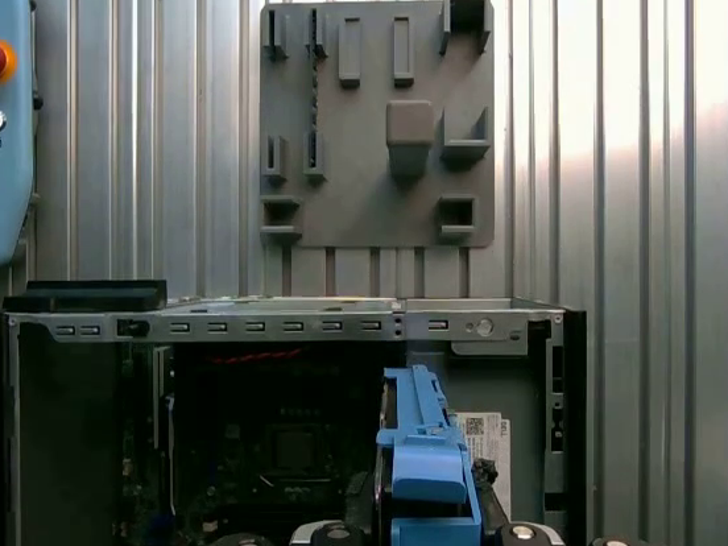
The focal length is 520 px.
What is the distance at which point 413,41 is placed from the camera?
0.452 meters

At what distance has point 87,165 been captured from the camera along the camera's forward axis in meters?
0.485

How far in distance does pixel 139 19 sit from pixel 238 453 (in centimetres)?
40.1

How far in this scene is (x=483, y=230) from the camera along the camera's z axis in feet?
1.479

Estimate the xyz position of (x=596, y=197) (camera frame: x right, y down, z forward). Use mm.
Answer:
(204, -66, 448)

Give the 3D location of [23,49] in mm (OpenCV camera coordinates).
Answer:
(-285, -187, 447)

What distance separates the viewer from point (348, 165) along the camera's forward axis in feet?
1.504

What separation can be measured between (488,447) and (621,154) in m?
0.295

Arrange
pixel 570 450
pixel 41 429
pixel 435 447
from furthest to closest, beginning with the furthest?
pixel 41 429 → pixel 570 450 → pixel 435 447

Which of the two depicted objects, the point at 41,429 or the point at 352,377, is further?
the point at 352,377

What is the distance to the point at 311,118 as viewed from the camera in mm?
451

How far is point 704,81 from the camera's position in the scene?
44.2 cm

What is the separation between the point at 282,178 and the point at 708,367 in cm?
40.6

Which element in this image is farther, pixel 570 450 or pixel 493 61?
pixel 493 61

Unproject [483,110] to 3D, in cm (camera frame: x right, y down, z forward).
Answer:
(10.4, -14.2, 45.2)

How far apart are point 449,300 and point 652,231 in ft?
0.616

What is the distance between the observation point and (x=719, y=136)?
44.0 cm

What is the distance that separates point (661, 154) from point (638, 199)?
0.144 ft

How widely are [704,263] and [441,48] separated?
296 millimetres

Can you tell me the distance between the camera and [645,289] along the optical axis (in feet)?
1.457

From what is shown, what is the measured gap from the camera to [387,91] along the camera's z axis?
1.491 feet

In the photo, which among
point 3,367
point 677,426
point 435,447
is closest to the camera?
point 435,447

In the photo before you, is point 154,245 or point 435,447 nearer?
point 435,447
